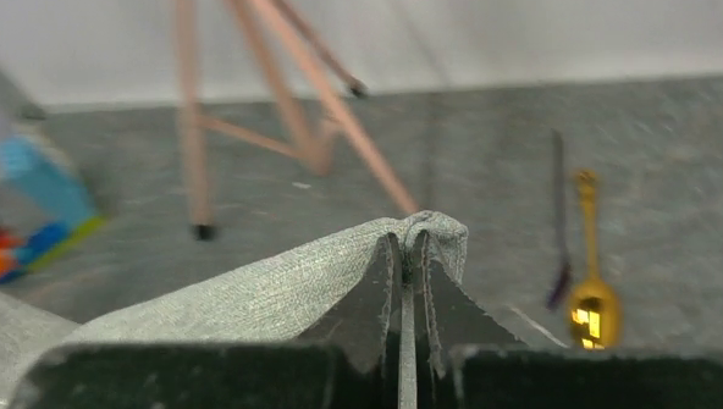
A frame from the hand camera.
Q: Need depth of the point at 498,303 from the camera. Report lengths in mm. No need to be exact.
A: 470 millimeters
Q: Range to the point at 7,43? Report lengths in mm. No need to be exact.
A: 795 millimeters
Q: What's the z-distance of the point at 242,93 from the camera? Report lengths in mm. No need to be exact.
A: 761 millimeters
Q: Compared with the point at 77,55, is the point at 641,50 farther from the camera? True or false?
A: false
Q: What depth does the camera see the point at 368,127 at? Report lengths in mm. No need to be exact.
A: 651 millimeters
